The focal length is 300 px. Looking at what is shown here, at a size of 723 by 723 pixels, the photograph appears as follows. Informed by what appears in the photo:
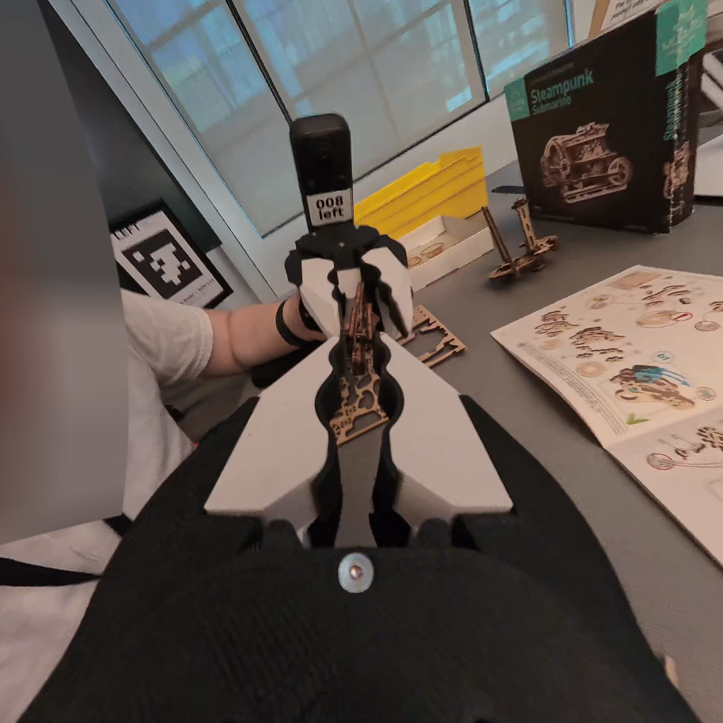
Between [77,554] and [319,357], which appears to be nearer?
[319,357]

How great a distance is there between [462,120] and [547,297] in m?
3.025

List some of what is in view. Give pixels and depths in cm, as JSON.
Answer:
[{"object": "black kit box", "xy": [602, 148], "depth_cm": 30.0}, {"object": "punched wooden sheet", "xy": [434, 346], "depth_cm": 33.3}, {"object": "half-built wooden model", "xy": [527, 261], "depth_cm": 33.8}]

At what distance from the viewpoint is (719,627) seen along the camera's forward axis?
0.375 feet

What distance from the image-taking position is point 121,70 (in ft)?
6.934

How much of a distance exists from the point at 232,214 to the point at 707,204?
9.806ft

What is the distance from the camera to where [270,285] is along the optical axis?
2.975 m

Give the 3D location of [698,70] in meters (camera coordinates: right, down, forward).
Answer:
(0.258, -0.223, 0.233)

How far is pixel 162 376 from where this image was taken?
1.335 feet

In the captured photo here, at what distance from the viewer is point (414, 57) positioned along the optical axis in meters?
2.361

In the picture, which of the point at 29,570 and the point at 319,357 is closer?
the point at 319,357

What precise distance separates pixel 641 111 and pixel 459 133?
294.2 centimetres

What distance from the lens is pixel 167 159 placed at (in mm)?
2368

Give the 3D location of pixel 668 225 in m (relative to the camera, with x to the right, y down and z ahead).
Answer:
(0.287, -0.127, 0.283)

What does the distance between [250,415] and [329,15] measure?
3.281 meters

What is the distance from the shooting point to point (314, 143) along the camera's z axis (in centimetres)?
22.4

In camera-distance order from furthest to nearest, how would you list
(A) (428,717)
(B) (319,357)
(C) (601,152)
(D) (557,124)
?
1. (D) (557,124)
2. (C) (601,152)
3. (B) (319,357)
4. (A) (428,717)

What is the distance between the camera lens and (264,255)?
284.4cm
